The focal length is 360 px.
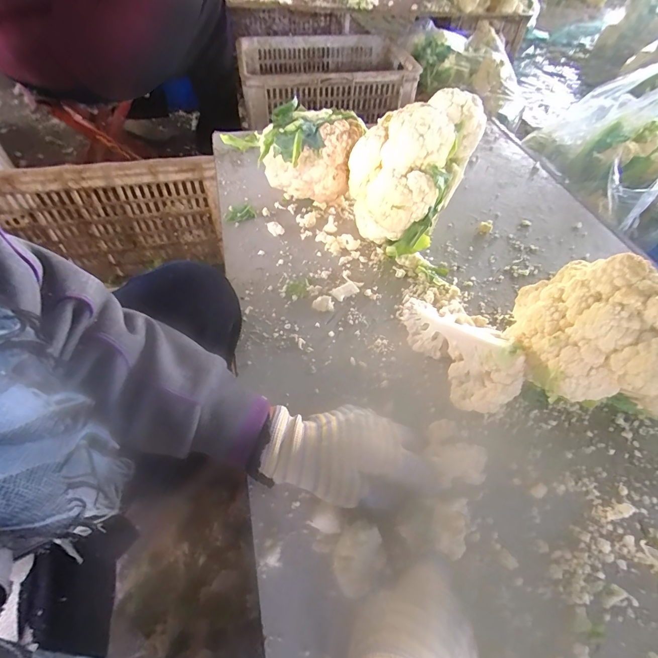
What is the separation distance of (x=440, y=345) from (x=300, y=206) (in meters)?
0.316

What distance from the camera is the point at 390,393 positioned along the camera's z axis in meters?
0.372

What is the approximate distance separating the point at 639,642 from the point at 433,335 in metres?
0.278

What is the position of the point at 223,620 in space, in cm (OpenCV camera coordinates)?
(-13.7, 37.9, 46.9)

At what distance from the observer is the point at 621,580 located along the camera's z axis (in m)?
0.284

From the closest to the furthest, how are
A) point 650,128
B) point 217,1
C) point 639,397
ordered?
point 639,397 < point 650,128 < point 217,1

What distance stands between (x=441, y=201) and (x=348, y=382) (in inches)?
9.77

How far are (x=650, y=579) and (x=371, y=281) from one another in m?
0.378

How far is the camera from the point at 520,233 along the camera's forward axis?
55.2 cm

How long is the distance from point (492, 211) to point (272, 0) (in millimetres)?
1104

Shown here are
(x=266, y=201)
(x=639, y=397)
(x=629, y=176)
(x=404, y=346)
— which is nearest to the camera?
(x=639, y=397)

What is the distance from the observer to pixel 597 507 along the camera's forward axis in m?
0.316

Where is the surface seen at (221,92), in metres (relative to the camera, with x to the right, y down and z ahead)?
(-0.320, -0.702, 1.072)

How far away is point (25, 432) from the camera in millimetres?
149

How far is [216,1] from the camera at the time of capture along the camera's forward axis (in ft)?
3.115

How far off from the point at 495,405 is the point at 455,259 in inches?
9.61

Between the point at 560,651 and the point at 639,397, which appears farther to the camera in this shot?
the point at 639,397

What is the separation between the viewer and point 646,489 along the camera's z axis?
1.076 ft

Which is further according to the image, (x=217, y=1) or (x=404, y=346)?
(x=217, y=1)

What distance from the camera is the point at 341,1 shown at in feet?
3.857

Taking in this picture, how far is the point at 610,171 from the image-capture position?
695 mm

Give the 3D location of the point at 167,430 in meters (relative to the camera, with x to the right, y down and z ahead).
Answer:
(-0.123, 0.078, 0.276)

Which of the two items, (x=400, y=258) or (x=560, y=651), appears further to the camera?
(x=400, y=258)
